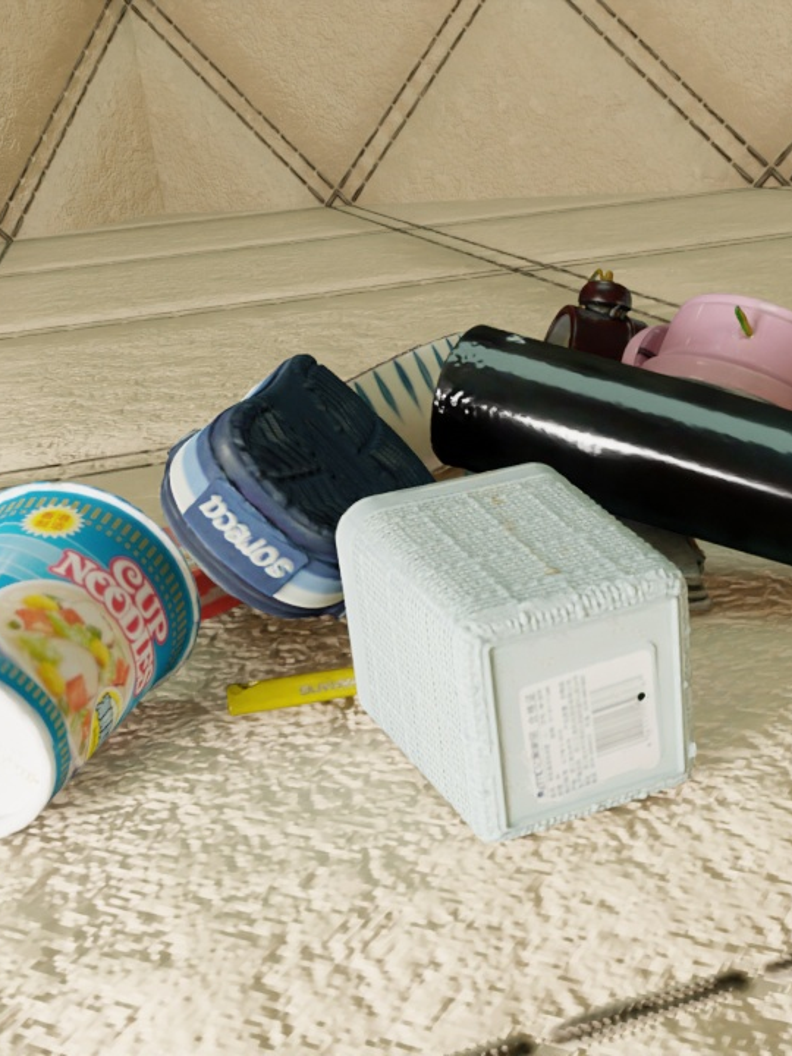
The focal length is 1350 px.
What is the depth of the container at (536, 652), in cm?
45.7
